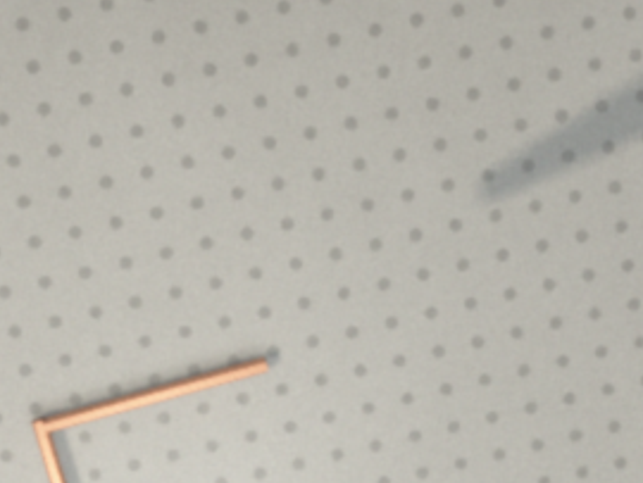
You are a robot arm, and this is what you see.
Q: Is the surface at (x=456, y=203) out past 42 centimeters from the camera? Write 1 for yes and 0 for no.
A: 0
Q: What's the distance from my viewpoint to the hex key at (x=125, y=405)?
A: 20.6 centimeters
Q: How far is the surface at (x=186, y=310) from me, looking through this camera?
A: 21.0 centimeters
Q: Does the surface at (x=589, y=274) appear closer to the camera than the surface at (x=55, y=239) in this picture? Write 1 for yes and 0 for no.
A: 0
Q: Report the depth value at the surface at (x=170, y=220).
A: 20.6 centimeters
